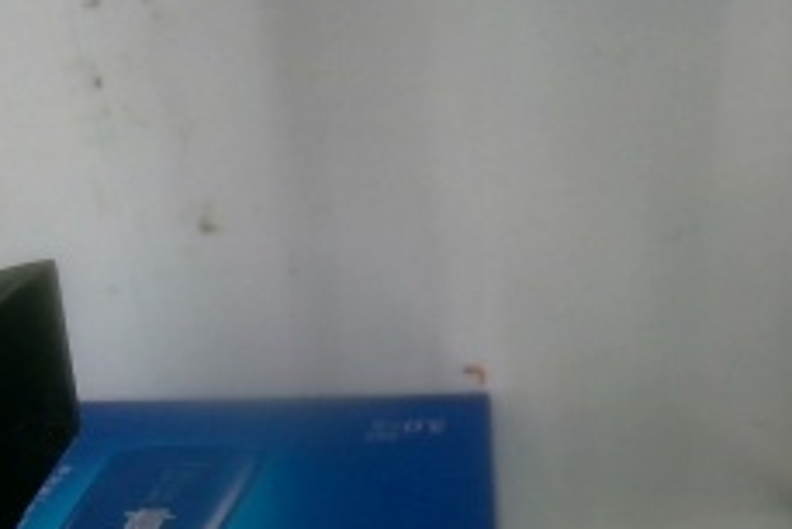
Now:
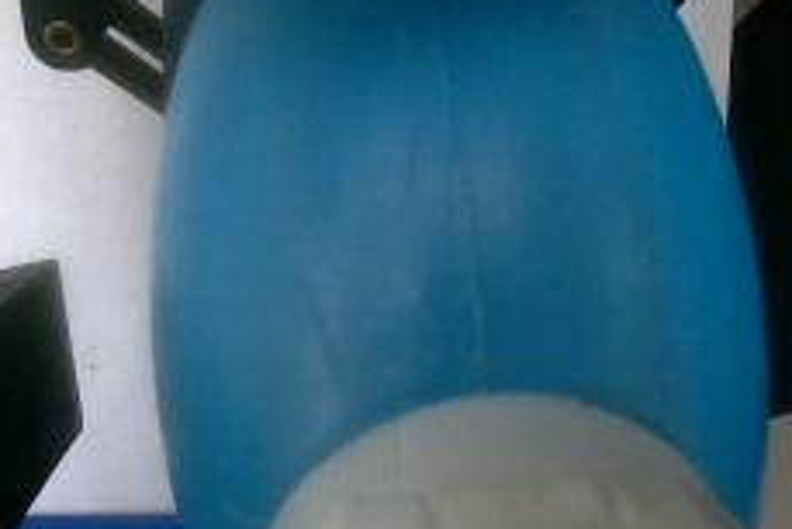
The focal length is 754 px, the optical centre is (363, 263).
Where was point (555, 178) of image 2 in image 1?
moved
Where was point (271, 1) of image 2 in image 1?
moved
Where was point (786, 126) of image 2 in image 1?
out of view
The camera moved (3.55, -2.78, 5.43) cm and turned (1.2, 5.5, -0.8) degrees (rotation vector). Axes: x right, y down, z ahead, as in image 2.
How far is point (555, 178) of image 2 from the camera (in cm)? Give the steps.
In image 1: it moved, so can't triangulate
Depth by eye ≈ 6.1 cm
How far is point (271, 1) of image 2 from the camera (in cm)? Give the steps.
In image 1: it moved, so can't triangulate
Depth by eye ≈ 6.5 cm
